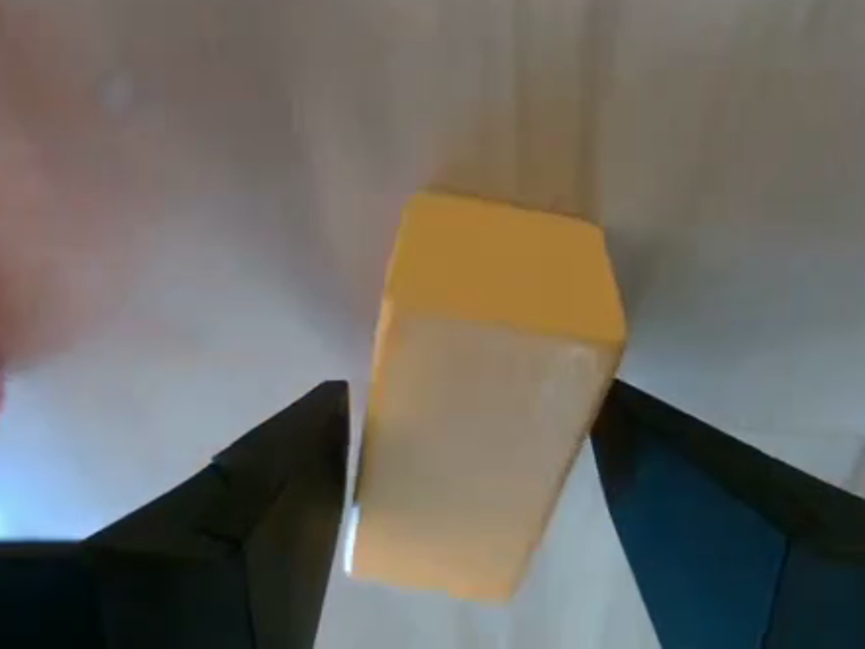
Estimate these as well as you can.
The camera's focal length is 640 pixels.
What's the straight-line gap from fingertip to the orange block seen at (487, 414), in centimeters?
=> 2.7
